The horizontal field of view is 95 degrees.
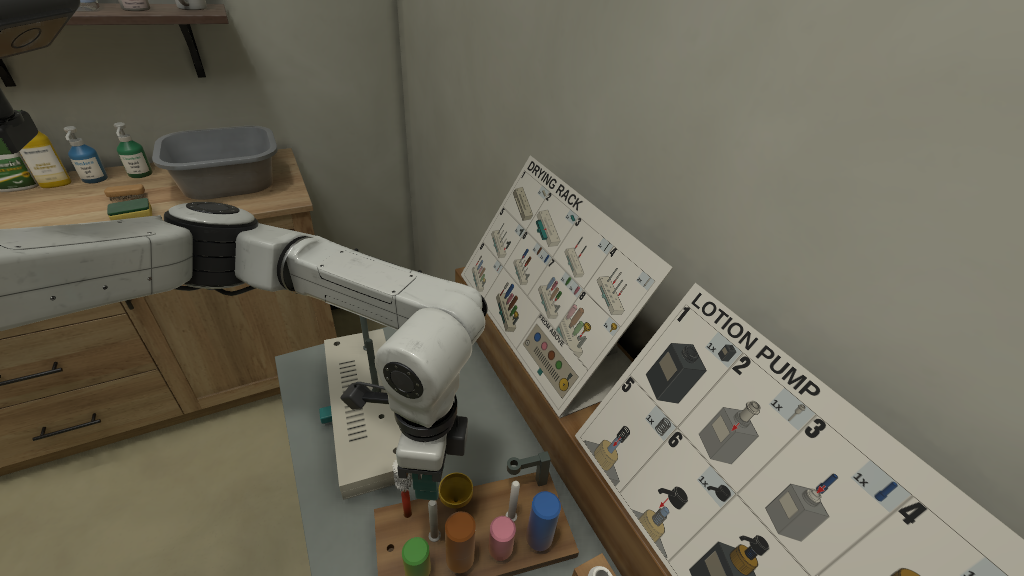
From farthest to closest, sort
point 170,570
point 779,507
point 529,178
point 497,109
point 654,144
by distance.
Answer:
1. point 170,570
2. point 497,109
3. point 529,178
4. point 654,144
5. point 779,507

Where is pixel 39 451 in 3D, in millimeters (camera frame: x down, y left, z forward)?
(530, 1533, 1538)

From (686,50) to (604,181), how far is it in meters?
0.27

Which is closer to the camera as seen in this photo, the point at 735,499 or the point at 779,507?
the point at 779,507

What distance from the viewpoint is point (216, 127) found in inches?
65.40

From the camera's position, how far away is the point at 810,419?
0.52 m

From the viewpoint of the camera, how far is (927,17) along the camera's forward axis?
16.39 inches

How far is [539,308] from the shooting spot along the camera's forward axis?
0.85 metres

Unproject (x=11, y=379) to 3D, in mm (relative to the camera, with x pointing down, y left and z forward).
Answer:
(258, 1412, 1337)

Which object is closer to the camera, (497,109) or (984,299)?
(984,299)

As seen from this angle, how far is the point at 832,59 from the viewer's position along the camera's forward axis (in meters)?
0.49

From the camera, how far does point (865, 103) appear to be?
0.47 meters

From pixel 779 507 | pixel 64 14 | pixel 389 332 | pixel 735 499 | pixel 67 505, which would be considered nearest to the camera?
pixel 64 14

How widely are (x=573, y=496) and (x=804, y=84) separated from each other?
0.67 m

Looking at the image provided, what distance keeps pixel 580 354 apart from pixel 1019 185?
0.52 meters

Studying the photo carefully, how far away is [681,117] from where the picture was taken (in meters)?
0.68

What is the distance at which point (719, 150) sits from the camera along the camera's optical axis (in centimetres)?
63.8

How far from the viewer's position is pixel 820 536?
0.49m

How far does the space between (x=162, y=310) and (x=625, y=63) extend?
150.9cm

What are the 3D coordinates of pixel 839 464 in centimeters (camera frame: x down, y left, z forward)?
(18.2, -33.9, 49.0)

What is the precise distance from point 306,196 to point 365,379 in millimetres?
845

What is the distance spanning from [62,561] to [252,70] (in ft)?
5.28

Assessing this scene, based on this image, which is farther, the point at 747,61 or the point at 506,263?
the point at 506,263
